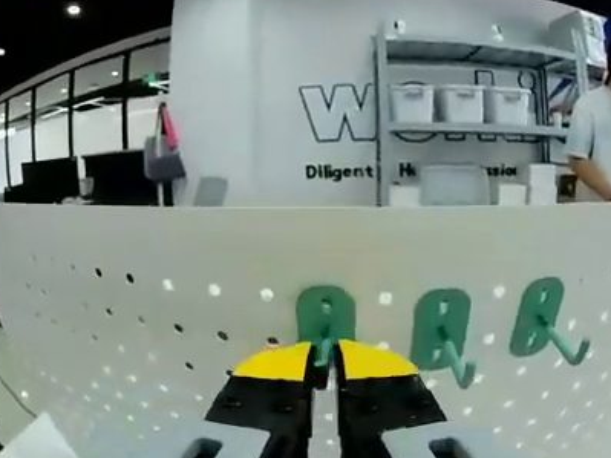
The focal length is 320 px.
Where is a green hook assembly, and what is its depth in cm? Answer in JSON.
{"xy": [325, 316], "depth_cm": 13.3}
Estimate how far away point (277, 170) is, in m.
2.60
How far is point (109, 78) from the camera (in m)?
3.15
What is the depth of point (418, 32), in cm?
233.1
